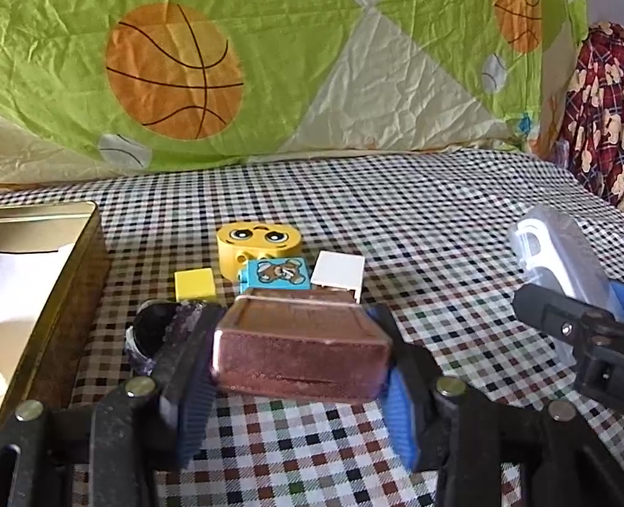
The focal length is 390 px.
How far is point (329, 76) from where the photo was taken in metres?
0.433

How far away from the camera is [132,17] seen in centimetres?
30.9

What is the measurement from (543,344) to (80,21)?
1.651 feet

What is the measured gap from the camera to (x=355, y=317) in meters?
0.107

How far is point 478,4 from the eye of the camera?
45.1cm

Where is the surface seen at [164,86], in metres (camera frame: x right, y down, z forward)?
(-0.158, -0.178, 0.363)

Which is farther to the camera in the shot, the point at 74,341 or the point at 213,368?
the point at 74,341

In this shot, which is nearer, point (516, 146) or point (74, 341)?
point (74, 341)

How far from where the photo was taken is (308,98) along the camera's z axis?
44.0cm

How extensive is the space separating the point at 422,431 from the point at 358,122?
1.530ft

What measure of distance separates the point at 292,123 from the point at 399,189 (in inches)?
6.02

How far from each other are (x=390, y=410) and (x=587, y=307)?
9.9 centimetres

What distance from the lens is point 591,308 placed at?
0.122m

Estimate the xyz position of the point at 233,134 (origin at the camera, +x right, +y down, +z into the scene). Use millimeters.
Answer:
(-92, -139, 430)

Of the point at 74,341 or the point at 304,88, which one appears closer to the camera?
the point at 74,341

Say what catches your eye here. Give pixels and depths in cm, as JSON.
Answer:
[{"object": "white block", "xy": [339, 273], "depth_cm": 24.4}, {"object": "small yellow block", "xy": [194, 284], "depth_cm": 22.7}, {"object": "open gold tin", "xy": [68, 263], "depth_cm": 19.6}, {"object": "copper-pink rectangular box", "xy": [300, 348], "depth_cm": 8.5}, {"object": "yellow smiley block", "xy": [257, 243], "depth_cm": 26.9}, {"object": "blue bear block", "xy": [276, 275], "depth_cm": 23.9}]

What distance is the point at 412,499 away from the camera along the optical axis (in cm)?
14.5

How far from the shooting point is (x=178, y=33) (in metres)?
0.339
